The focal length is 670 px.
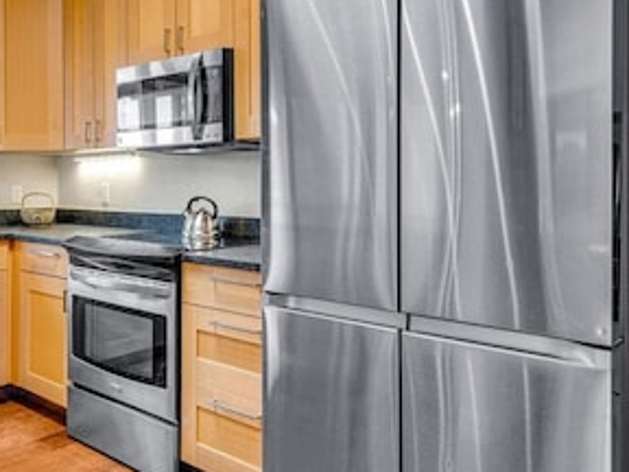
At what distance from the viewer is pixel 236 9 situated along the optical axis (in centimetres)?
264

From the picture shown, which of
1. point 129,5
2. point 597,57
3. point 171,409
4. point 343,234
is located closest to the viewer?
point 597,57

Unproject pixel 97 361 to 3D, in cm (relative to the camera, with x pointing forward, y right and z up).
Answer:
(291, -97, -55)

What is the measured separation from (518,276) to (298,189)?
2.05 ft

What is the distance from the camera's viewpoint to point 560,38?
4.57ft

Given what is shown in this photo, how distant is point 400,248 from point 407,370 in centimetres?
29

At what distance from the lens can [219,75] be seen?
8.68 feet

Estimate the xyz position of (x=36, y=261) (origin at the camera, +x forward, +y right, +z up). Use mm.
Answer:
(3296, -1423, -126)

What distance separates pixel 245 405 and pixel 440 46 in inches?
55.9

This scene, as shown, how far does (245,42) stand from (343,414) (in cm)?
153

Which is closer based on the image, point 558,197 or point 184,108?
point 558,197

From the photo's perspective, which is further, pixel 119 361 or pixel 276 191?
pixel 119 361

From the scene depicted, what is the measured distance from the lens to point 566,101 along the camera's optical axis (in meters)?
1.40

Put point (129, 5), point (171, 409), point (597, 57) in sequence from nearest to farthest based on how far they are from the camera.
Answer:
point (597, 57)
point (171, 409)
point (129, 5)

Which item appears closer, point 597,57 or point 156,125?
point 597,57

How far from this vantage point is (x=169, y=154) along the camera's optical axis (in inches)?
132

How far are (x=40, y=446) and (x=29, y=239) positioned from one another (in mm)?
1011

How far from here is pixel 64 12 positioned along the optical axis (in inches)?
138

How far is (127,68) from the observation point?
9.94 feet

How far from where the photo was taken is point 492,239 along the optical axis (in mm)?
1503

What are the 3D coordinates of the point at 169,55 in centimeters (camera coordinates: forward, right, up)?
(292, -66, 81)

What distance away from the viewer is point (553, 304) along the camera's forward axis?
144cm

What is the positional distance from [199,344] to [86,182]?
1846 mm
